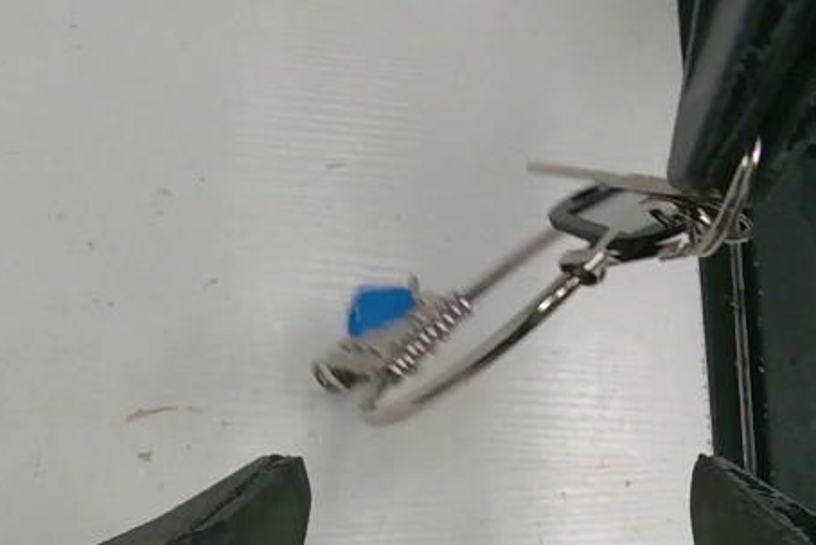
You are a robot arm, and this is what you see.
fingertip-to-blue tag seen at <380, 301> distance (inches) = 7
